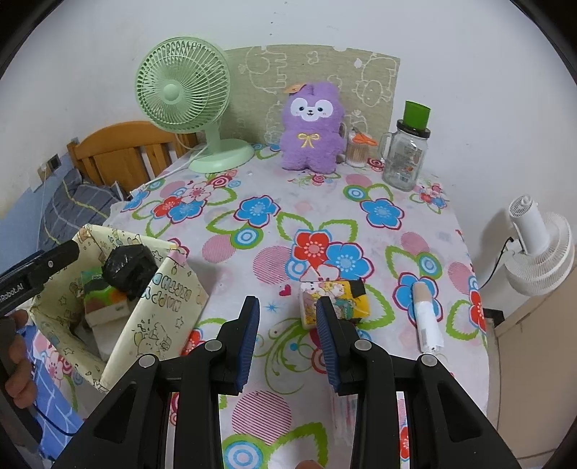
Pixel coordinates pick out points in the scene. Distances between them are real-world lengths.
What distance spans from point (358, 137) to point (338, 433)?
489mm

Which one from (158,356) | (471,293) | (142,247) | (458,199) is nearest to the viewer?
(158,356)

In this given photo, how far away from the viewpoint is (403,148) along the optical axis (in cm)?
35.6

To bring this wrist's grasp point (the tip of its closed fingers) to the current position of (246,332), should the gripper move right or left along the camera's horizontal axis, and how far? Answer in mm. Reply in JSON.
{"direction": "left", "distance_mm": 18}

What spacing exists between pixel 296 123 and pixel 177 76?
0.848 feet

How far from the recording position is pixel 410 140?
339 millimetres

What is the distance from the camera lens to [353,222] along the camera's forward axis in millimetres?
348

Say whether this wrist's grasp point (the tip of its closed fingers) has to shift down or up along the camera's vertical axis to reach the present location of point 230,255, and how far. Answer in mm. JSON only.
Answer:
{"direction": "up", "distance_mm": 24}

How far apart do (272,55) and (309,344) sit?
59.0 centimetres

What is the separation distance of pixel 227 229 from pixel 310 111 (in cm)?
29.6

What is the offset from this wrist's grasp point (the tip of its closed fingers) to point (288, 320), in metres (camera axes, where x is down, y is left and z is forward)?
(0.045, -0.001, 0.112)

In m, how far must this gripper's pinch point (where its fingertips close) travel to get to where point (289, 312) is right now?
0.124

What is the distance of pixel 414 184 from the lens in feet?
1.328

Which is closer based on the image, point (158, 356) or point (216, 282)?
point (158, 356)

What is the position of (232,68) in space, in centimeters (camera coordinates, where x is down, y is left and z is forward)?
(-46.4, 14.1, 42.4)

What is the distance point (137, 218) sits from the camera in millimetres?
372

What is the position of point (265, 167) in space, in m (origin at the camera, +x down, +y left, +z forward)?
(-0.176, 0.048, 0.473)

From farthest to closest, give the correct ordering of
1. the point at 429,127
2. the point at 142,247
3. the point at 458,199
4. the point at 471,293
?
the point at 458,199 → the point at 429,127 → the point at 471,293 → the point at 142,247

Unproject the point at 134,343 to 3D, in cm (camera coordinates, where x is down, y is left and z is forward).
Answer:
(7.7, 12.0, 13.4)

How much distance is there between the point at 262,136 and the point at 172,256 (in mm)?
497

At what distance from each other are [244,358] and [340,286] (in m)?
0.180

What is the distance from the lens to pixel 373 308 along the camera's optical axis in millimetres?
246

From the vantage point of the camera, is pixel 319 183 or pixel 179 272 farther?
pixel 319 183

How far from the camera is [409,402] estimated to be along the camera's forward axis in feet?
0.192

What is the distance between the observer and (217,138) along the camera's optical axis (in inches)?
18.61

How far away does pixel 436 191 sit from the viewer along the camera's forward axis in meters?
0.422

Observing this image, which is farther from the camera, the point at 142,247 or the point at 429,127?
the point at 429,127
